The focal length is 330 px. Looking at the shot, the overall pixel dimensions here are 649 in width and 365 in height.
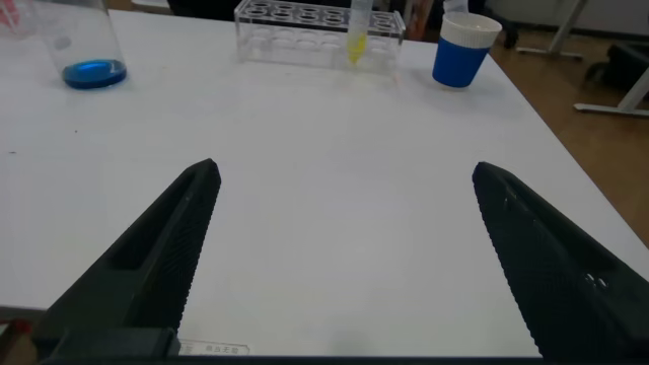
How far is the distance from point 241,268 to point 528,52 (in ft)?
10.505

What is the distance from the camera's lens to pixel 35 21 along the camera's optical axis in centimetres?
36.2

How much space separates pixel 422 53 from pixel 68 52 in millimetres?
522

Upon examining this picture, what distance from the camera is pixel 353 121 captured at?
409 mm

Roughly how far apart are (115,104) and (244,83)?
16.1 cm

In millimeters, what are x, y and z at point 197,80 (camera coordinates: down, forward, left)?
(-144, 448, 170)

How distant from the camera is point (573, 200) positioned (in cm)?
33.6

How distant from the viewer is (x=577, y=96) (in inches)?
84.82

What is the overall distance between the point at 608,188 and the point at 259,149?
1805mm

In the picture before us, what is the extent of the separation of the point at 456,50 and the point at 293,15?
9.61 inches

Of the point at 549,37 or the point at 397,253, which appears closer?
the point at 397,253

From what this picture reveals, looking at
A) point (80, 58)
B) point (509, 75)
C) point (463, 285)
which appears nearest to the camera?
point (463, 285)

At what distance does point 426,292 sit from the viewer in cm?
24.8

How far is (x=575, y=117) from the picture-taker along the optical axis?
1958mm

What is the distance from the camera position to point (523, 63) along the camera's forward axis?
2499 millimetres

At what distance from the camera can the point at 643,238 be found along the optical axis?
4.214 feet

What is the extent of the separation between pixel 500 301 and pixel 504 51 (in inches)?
117.76

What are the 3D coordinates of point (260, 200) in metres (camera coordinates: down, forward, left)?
(0.013, 0.301, 0.056)

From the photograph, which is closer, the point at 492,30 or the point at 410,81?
the point at 492,30

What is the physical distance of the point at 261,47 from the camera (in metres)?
0.498

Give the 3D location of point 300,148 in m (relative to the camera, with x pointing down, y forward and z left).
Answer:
(-0.041, 0.360, 0.023)

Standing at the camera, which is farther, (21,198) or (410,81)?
(410,81)

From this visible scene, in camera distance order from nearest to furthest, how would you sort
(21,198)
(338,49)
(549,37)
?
(21,198) → (338,49) → (549,37)
